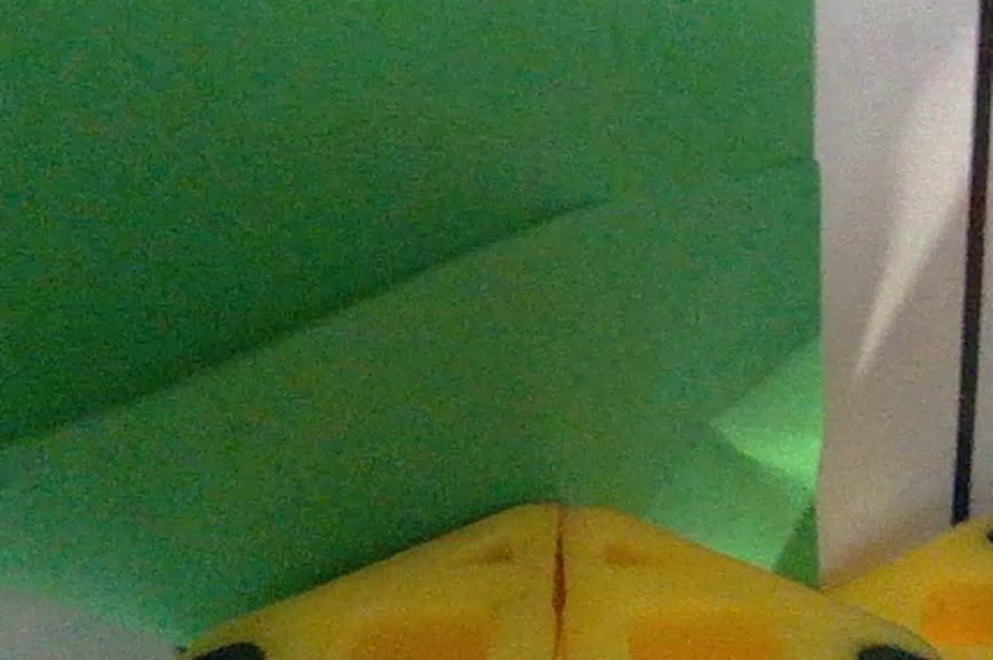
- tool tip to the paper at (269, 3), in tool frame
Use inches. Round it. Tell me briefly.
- Head 1 inch left, 2 inches up and 0 inches forward.
